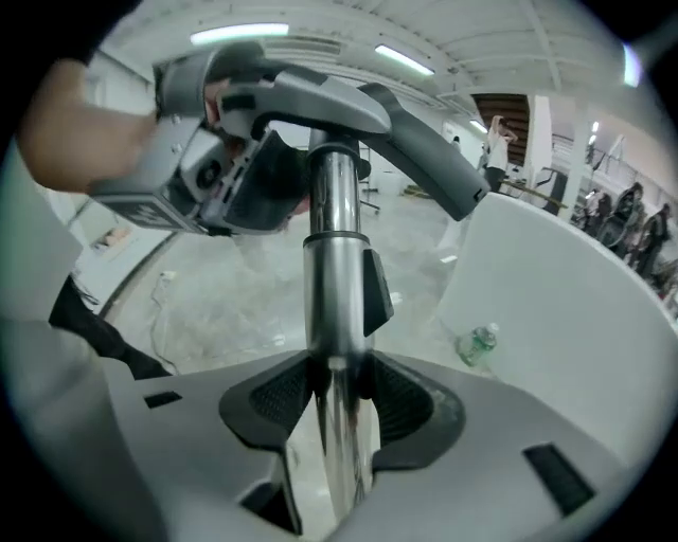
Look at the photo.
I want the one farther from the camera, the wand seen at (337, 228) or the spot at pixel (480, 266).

The spot at pixel (480, 266)

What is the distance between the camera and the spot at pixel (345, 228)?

Around 0.099 m

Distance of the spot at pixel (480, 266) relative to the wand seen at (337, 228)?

Around 0.610 m

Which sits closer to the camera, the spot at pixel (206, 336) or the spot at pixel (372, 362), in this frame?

The spot at pixel (372, 362)

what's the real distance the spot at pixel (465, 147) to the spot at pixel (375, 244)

Around 4.593 m

